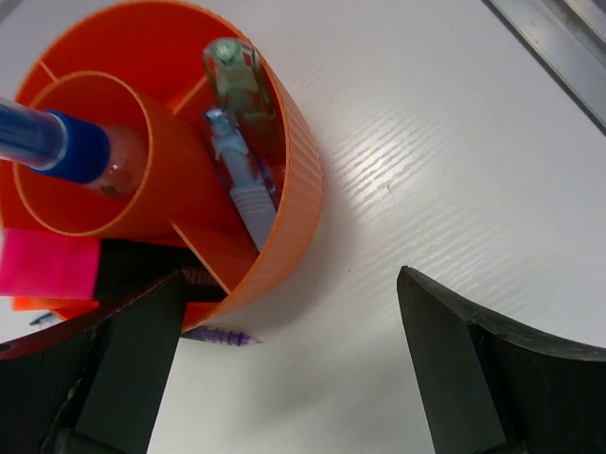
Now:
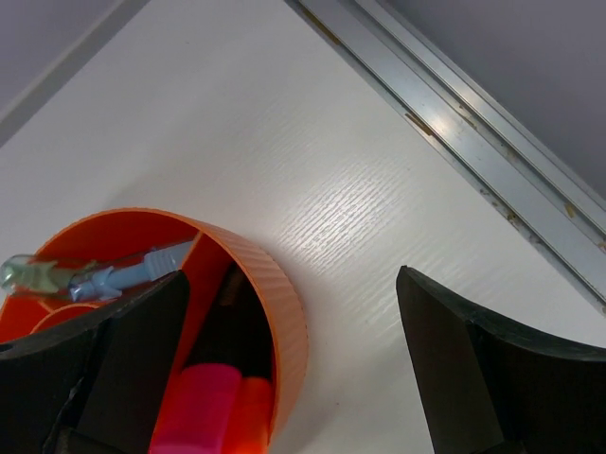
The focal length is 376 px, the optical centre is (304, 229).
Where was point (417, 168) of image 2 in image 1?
[459, 24]
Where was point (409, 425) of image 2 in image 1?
hidden
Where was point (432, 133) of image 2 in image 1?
out of view
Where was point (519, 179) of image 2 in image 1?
[576, 37]
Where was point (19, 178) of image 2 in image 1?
[39, 33]
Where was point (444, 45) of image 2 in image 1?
out of view
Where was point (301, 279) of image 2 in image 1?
[322, 140]
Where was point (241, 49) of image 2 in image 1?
out of view
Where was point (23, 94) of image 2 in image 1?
out of view
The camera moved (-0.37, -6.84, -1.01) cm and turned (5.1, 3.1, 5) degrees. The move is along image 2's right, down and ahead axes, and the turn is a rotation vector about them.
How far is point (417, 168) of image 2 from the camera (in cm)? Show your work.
Match in image 1: (459, 24)
Lens distortion: small
With the camera's turn undone = (459, 24) rotated by (-5.1, -3.1, -5) degrees = (414, 58)
Disparity in y = 58 − 168 = -110 px
Pixels from centre = 58 − 229 = -171 px
Depth = (focal length × move down − pixels from centre × move ahead) / disparity = (376 × (-6.84) − (-171) × (-1.01)) / (-110) = (-2571.84 − 172.71) / (-110) = -2744.55 / (-110) = 25.0 cm
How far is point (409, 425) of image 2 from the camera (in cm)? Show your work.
Match in image 1: hidden, so can't triangulate
Estimated depth ≈ 22.5 cm
